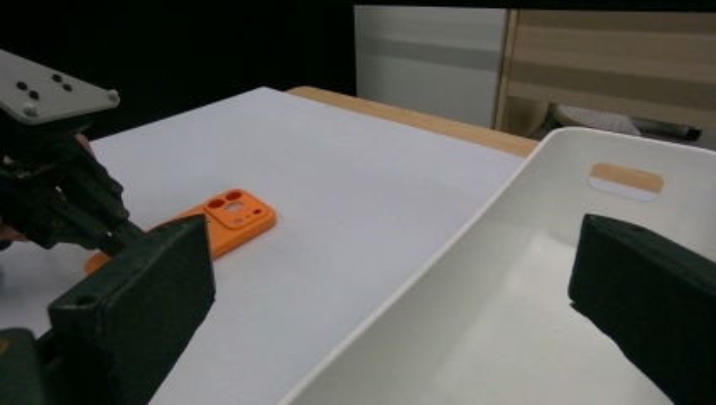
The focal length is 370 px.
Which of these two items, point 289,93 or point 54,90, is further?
point 289,93

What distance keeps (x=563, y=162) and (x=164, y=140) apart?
0.512m

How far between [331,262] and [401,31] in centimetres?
154.7

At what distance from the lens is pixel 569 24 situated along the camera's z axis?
122.7 centimetres

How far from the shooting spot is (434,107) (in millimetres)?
1680

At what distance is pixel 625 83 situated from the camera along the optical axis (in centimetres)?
119.4

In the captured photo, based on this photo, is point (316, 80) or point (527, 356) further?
point (316, 80)

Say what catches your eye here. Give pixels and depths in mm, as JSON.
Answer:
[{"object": "case", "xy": [228, 216], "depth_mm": 338}]

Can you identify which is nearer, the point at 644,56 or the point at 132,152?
the point at 132,152

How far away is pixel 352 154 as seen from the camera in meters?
0.455

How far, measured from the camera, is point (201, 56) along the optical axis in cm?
113.5

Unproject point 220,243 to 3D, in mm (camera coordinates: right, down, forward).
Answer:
(-115, 35, 308)

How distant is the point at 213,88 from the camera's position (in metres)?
1.196

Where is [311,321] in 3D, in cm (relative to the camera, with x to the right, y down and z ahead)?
(-3.1, 8.1, 24.8)

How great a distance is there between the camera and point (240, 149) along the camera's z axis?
49.4 centimetres

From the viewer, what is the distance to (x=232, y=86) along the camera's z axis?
1247 millimetres

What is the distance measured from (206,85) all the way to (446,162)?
101.1 centimetres

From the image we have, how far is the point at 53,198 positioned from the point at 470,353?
10.94 inches
